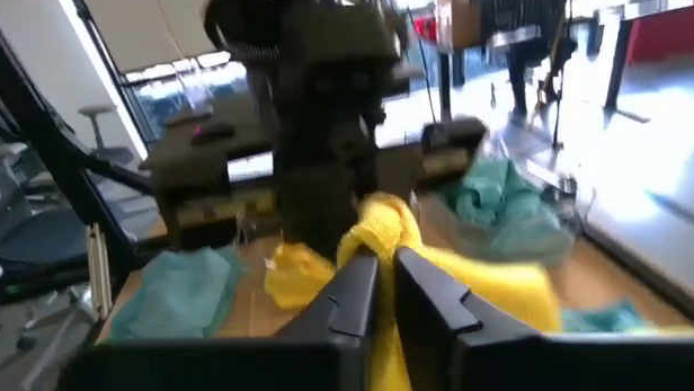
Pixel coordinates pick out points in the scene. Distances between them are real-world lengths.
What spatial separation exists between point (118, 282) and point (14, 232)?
1.467 m

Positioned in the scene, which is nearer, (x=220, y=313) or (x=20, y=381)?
(x=220, y=313)

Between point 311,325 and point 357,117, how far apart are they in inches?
5.89

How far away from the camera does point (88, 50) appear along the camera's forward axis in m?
2.585

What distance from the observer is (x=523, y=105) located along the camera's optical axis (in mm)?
3190

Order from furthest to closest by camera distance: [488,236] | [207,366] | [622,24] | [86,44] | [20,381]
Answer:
[622,24] > [86,44] > [20,381] > [488,236] > [207,366]

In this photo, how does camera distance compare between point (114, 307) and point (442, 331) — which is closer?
point (442, 331)

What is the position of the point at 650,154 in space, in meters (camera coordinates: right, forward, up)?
(1.928, 2.267, 0.258)

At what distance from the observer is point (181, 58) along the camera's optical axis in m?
2.712

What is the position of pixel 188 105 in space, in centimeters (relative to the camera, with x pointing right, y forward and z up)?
(-60.9, 141.6, 34.7)

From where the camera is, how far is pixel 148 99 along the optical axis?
10.565 ft

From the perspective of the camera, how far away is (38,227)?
1649mm

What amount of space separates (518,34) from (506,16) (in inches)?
5.82

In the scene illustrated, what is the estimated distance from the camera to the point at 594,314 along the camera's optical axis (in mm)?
382

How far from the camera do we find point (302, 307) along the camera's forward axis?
51.6 centimetres

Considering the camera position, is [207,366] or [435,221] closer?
[207,366]

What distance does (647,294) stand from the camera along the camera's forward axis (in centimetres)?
42.9

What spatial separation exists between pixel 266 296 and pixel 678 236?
6.499 ft

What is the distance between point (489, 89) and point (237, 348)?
4044 mm

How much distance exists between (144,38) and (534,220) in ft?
9.674

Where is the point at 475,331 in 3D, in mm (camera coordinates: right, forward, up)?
(21, 60, -23)

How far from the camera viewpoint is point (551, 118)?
300.0 cm

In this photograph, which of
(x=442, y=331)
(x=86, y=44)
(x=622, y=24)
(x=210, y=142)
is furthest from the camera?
(x=622, y=24)
